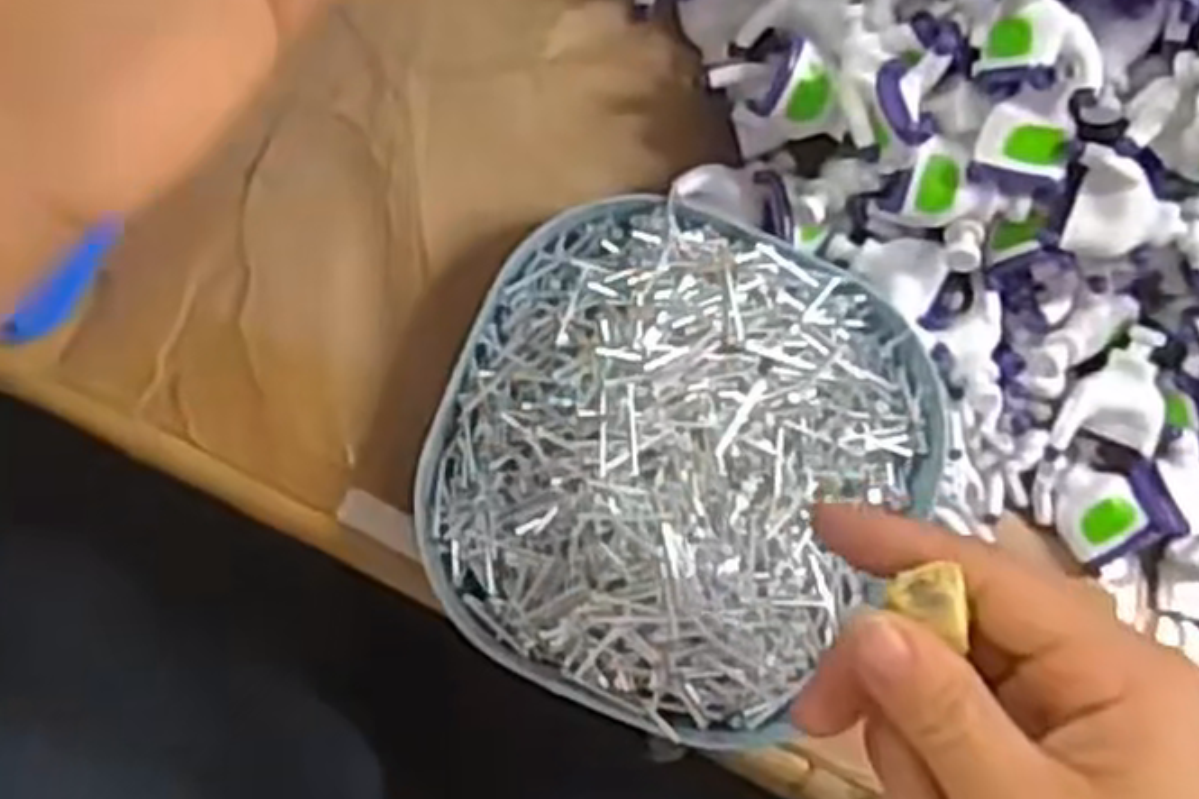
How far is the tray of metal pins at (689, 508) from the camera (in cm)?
38.3
